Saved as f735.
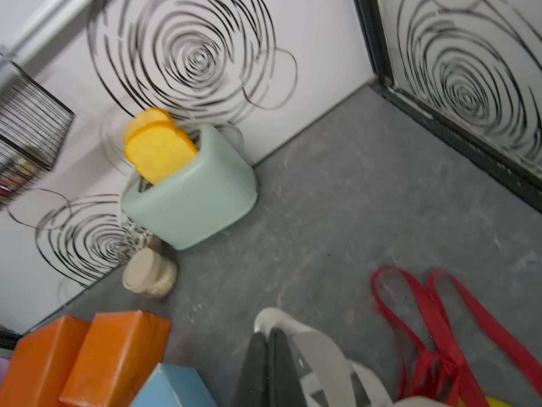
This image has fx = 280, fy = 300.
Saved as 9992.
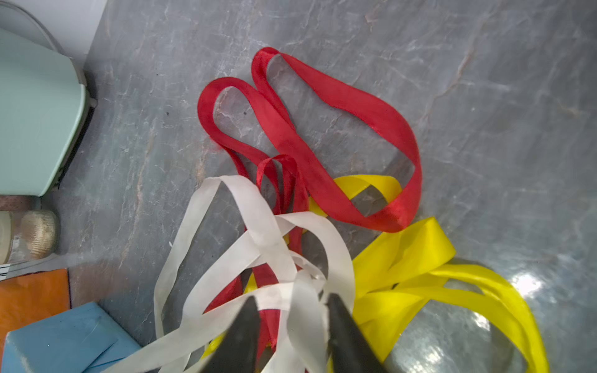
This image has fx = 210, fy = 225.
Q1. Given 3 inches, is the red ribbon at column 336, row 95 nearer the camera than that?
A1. No.

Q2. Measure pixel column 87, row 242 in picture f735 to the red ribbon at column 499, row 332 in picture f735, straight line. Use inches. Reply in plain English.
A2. In the real scene, pixel column 87, row 242 in picture f735 and the red ribbon at column 499, row 332 in picture f735 are separated by 32.2 inches, point to point.

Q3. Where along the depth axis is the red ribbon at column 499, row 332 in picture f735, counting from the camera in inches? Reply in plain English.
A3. Looking through the camera, the red ribbon at column 499, row 332 in picture f735 is about 11.7 inches away.

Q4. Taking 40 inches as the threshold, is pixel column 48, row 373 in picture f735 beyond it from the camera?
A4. No.

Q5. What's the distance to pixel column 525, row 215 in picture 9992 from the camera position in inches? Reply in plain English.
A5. From where the picture was taken, pixel column 525, row 215 in picture 9992 is about 4.2 inches away.

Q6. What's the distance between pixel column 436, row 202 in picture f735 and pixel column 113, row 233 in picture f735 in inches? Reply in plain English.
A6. Measured in 3D, the distance from pixel column 436, row 202 in picture f735 to pixel column 113, row 233 in picture f735 is 28.1 inches.

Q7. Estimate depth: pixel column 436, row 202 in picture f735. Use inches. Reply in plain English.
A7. Pixel column 436, row 202 in picture f735 appears at a camera distance of 15.6 inches.

